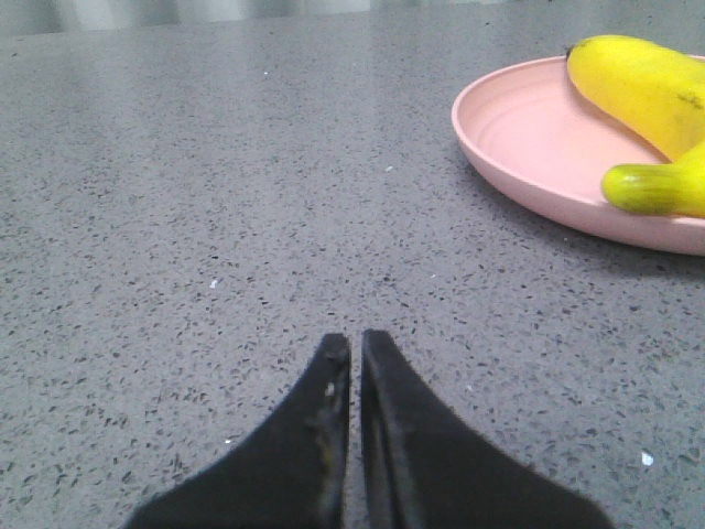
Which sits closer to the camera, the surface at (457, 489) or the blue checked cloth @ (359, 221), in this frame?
Not in this picture
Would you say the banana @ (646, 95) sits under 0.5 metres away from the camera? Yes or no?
Yes
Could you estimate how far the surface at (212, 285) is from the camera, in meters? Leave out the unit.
0.216
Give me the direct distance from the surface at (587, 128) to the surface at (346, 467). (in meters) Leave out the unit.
0.245
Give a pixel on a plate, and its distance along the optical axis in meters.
(529, 133), 0.309 metres
